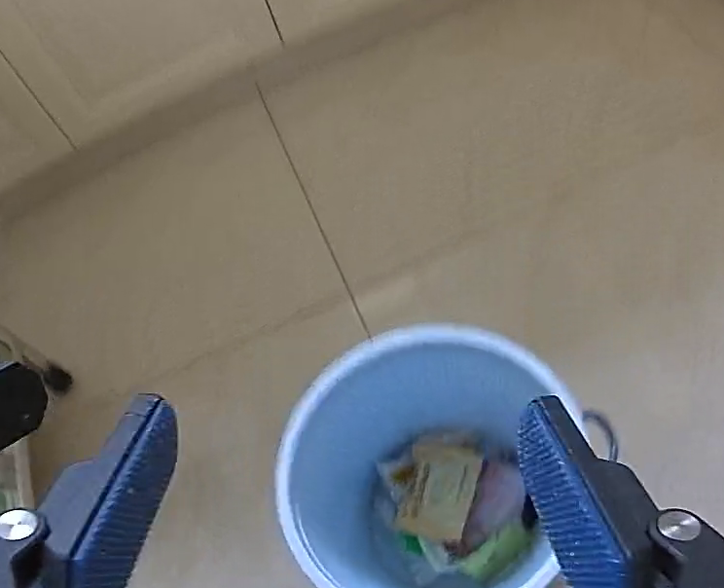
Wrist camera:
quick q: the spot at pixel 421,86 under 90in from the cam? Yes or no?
yes

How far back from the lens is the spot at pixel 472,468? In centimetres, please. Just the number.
60.2

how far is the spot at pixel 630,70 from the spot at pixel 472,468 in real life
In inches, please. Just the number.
30.1

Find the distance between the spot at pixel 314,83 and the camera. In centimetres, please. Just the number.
107.0

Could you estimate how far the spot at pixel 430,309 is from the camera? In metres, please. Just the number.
0.813

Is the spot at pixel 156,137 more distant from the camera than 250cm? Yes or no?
no

